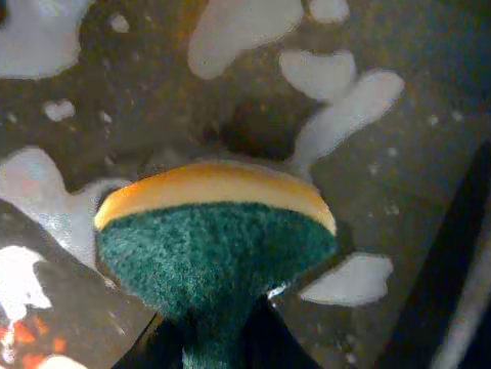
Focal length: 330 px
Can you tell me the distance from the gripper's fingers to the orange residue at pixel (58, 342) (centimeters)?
5.5

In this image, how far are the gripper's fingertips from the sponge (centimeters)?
3.1

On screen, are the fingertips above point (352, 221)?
no

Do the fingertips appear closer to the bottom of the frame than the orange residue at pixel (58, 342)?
no

